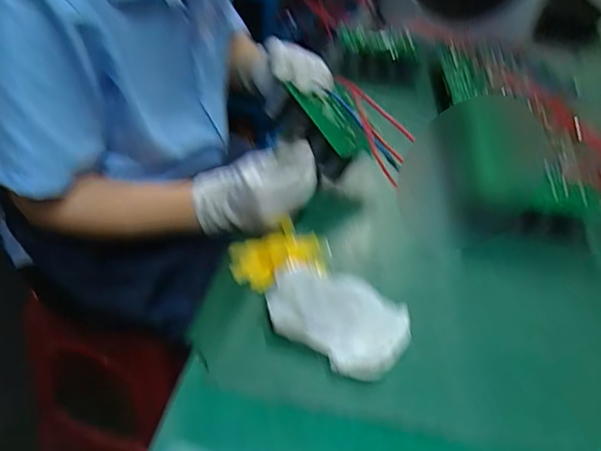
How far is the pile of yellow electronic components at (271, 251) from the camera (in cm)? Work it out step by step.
Opposite edges: (231, 274), (326, 243)
Physical span ≈ 11.1 cm
Span in pixels = √((326 − 231)² + (274 − 243)²) = 100 px
Focal length ≈ 500 px
Distance = focal length × physical span ÷ span in pixels = 500 × 11.1 ÷ 100 = 55.5 cm
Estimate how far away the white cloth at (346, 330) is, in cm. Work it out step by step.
Opposite edges: (274, 283), (401, 356)
Physical span ≈ 14.2 cm
Span in pixels = √((401 − 274)² + (356 − 283)²) = 146 px
Distance = focal length × physical span ÷ span in pixels = 500 × 14.2 ÷ 146 = 48.6 cm
